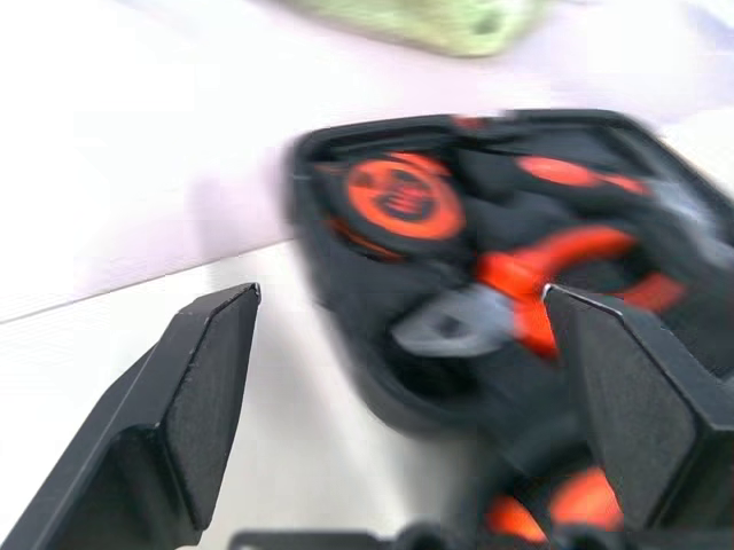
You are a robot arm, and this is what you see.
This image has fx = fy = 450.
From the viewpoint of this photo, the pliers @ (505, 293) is 0.16 meters away.
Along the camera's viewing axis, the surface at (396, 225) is 0.17 meters out.
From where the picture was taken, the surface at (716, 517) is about 0.06 meters away.
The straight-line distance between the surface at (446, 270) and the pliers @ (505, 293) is 0.02 meters.
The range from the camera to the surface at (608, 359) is 0.08 meters.
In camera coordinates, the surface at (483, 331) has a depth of 0.15 meters.
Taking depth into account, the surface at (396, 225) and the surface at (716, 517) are 0.13 meters apart.
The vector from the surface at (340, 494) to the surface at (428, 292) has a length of 0.07 meters.
